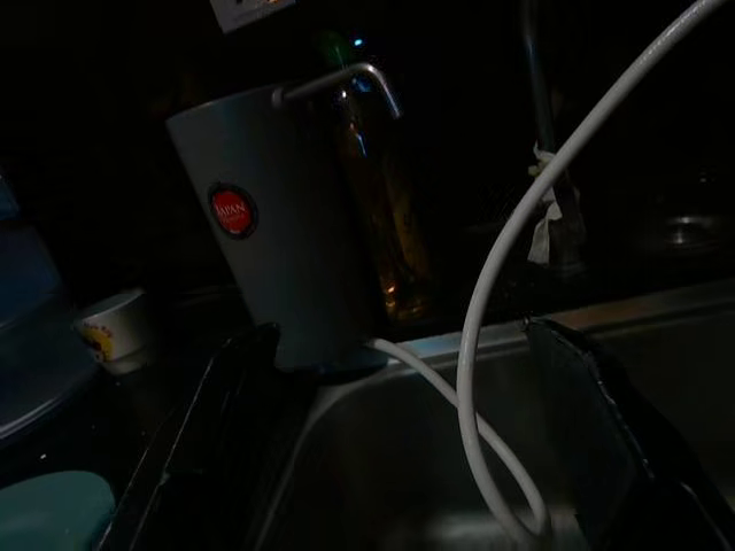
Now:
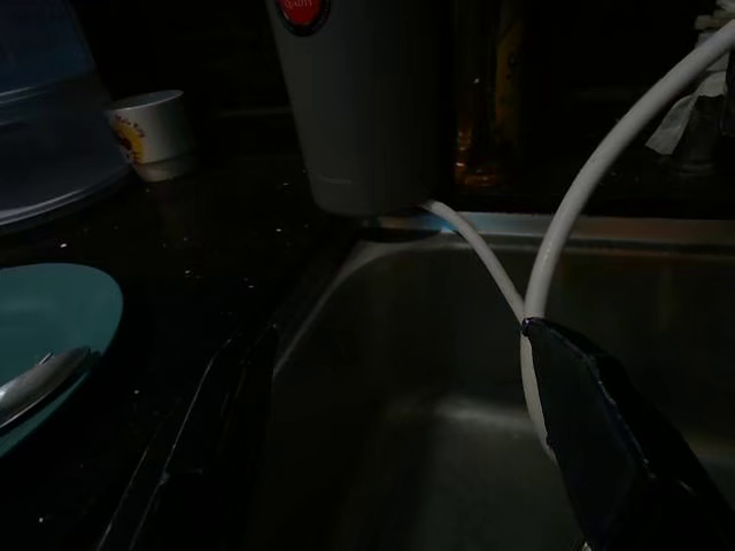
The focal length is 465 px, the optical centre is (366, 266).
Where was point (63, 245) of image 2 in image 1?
[43, 456]
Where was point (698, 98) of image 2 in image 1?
[549, 221]
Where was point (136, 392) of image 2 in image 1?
out of view
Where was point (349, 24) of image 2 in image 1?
[275, 224]
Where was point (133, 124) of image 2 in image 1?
[101, 327]
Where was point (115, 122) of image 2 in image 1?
[84, 329]
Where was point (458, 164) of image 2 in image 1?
[388, 304]
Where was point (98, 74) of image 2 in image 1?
[64, 291]
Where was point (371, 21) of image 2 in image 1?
[291, 218]
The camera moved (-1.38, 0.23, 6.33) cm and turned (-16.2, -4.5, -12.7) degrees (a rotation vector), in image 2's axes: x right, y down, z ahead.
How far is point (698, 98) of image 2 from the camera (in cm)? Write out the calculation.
In image 1: (549, 221)
Lens distortion: small
With the camera's turn undone = (549, 221) rotated by (16.2, 4.5, 12.7) degrees = (626, 129)
Shift in x = 626 - 698 = -72 px
Pixels from centre = 626 - 366 = 260 px
Depth = (focal length × move right - pixels from centre × move ahead) / shift = (465 × (-1.38) - 260 × 6.33) / (-72) = (-641.7 - 1645.8) / (-72) = -2287.5 / (-72) = 31.8 cm
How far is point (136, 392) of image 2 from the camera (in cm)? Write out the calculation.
In image 1: out of view, so can't triangulate
Estimated depth ≈ 23.6 cm
